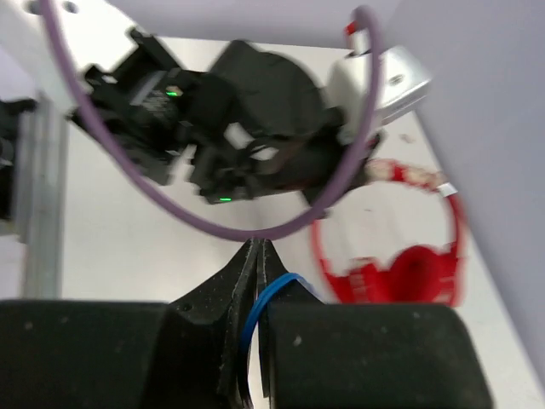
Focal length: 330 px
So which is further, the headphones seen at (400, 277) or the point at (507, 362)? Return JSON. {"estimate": "point at (507, 362)"}
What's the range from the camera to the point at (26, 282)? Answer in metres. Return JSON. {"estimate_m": 0.423}
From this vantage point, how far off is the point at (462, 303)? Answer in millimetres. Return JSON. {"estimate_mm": 585}
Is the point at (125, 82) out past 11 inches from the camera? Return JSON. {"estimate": false}
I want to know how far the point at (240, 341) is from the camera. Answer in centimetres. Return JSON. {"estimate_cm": 4.4}
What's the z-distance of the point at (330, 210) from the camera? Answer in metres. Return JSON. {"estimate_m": 0.591}
